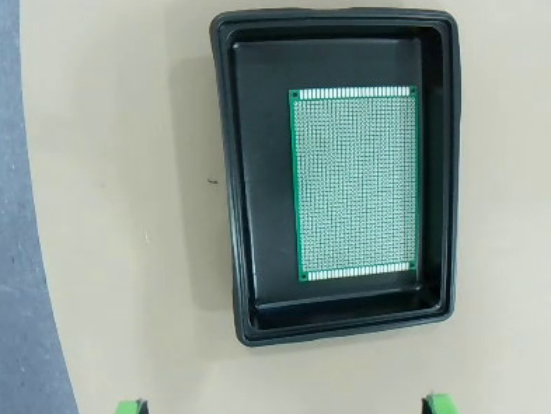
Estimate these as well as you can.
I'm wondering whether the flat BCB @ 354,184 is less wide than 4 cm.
no

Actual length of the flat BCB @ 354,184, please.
around 12.0 cm

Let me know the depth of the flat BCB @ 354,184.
around 30.6 cm

